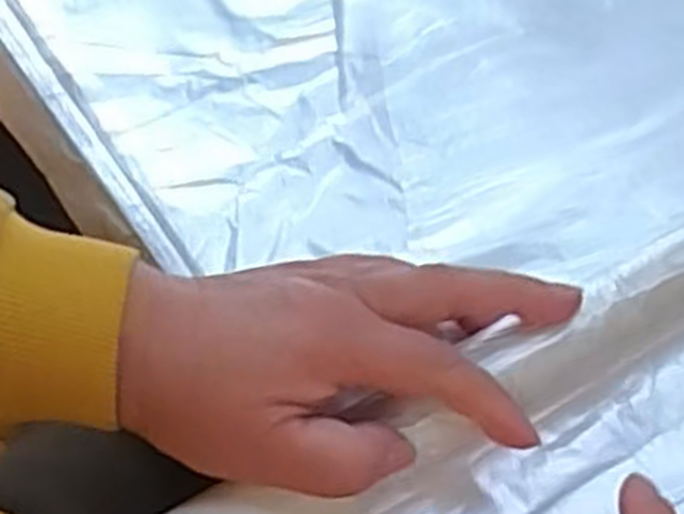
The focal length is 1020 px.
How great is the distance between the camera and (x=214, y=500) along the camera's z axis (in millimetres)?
356

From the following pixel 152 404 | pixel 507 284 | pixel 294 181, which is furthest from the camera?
pixel 294 181

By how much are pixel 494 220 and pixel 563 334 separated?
0.256ft

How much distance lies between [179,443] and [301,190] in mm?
147

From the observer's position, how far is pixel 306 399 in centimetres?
34.5

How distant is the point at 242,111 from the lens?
478 mm

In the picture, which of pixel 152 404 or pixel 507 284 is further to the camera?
pixel 507 284

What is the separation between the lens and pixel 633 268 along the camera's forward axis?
1.341 feet

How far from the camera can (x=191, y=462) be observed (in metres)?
0.357

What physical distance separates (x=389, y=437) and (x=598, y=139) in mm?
194

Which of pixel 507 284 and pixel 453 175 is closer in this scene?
pixel 507 284

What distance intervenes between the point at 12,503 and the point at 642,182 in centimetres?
31.9

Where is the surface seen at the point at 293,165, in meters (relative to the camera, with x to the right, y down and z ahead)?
(-0.022, -0.041, 0.464)

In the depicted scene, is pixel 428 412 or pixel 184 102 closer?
pixel 428 412

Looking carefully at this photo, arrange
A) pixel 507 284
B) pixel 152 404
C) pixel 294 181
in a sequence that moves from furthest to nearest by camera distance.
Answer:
1. pixel 294 181
2. pixel 507 284
3. pixel 152 404

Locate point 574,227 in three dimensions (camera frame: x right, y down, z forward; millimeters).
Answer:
(100, -12, 453)

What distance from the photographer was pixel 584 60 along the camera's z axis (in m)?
0.496

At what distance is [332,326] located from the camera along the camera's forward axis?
0.354 meters

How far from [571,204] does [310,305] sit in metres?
0.152

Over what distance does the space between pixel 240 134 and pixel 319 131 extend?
0.119 feet

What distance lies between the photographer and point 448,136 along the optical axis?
47.5 cm

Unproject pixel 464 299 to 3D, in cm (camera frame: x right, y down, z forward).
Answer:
(4.6, 1.6, 38.5)

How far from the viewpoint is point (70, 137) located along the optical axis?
1.547ft
